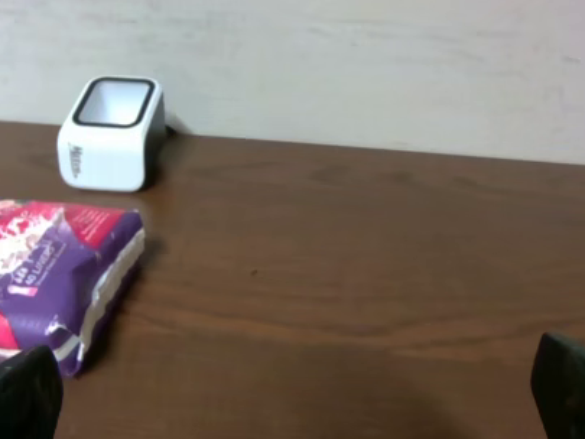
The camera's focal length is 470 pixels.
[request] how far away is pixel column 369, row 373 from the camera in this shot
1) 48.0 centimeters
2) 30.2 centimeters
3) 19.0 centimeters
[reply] 2
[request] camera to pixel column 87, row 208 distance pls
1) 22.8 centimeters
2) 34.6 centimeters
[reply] 2
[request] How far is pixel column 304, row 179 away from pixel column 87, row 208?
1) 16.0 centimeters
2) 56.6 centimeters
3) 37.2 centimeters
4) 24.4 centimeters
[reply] 4
